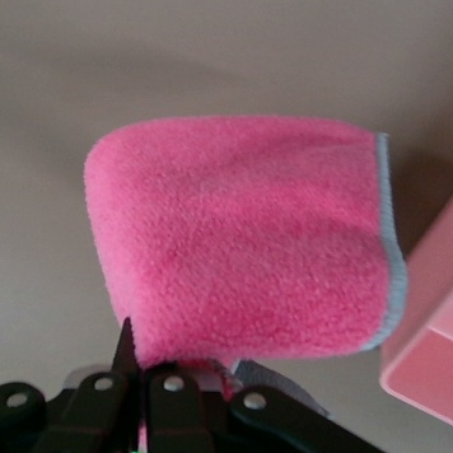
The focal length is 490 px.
Q1. How wide is the crimson-pink fluffy cloth from the gripper's point of view? Answer in a sentence.
A1. The breadth of the crimson-pink fluffy cloth is about 9.6 cm.

Q2. how far away is the crimson-pink fluffy cloth from the camera in this shot
Answer in a sentence.
A2. The range from the camera to the crimson-pink fluffy cloth is 15.1 cm.

